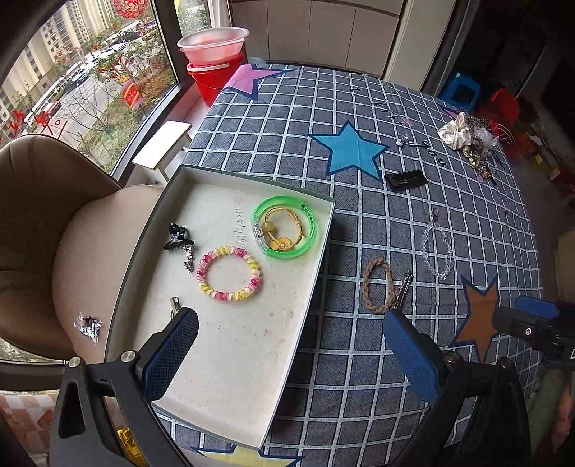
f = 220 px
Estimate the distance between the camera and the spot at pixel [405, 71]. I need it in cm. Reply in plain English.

In camera coordinates, the spot at pixel [405, 71] has a depth of 102.8 cm.

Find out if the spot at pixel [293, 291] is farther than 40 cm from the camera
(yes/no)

no

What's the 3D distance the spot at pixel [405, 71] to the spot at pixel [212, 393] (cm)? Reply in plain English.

Going straight from the spot at pixel [405, 71] to the spot at pixel [212, 393] covers 184.5 cm.

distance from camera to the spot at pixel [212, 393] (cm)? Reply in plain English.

In this image, the depth of the spot at pixel [212, 393] is roughly 20.1 cm.

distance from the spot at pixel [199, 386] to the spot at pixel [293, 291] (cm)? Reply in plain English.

The spot at pixel [199, 386] and the spot at pixel [293, 291] are 16.0 cm apart.

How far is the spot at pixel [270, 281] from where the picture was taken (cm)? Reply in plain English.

As far as I can tell, the spot at pixel [270, 281] is 24.6 cm from the camera.

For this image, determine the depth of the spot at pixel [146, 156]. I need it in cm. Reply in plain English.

The distance from the camera to the spot at pixel [146, 156] is 78.2 cm.

